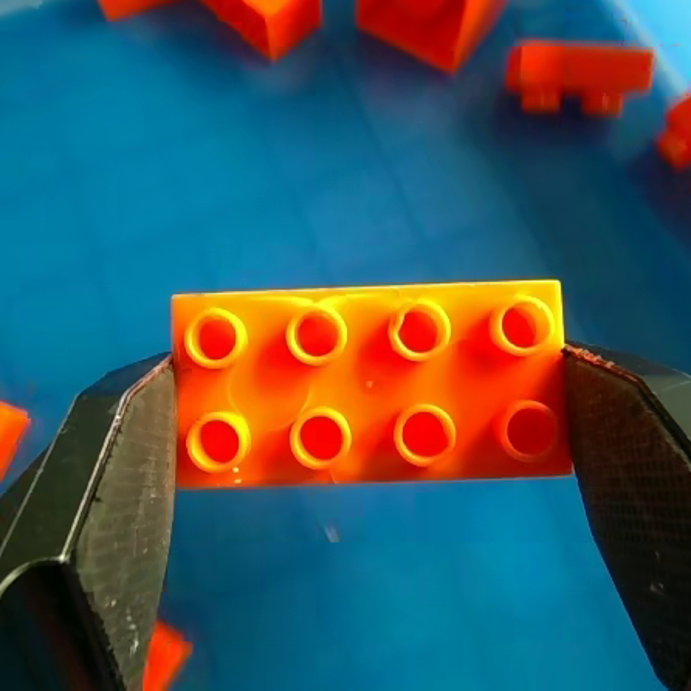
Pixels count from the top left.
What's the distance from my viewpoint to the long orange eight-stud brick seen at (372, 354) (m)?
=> Around 0.094 metres
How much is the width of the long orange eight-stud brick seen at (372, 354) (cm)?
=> Around 3.0 centimetres
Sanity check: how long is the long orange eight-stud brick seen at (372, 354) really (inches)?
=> Around 2.3 inches
